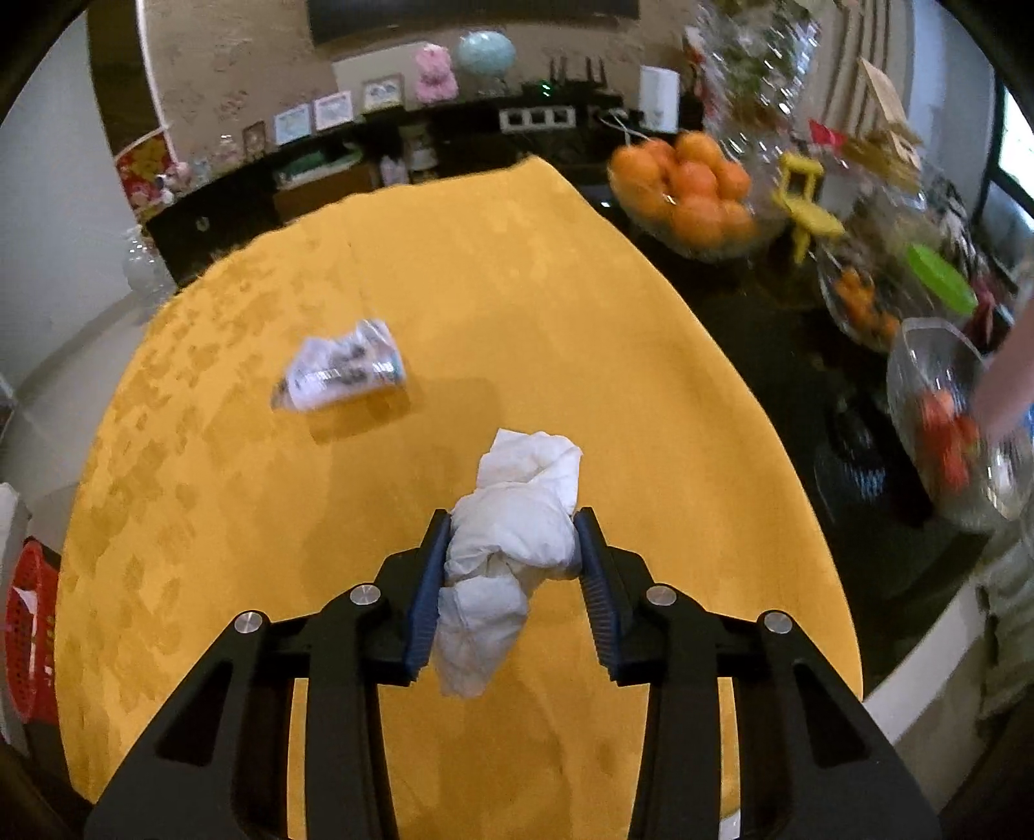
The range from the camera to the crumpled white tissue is 98 millimetres.
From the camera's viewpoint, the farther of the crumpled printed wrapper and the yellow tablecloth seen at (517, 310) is the yellow tablecloth.
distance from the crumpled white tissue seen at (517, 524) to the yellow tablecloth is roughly 206 millimetres
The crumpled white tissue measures 34 millimetres across.
